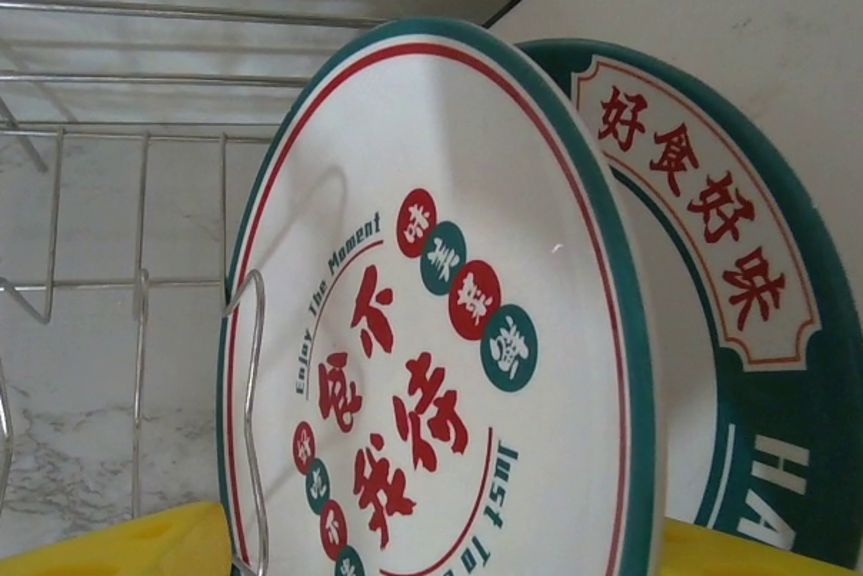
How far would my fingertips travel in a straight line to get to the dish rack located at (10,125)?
approx. 9.0 in
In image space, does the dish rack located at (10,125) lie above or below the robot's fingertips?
above
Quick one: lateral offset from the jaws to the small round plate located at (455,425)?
right: 0.4 in
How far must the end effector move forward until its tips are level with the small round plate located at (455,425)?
approx. 1.1 in
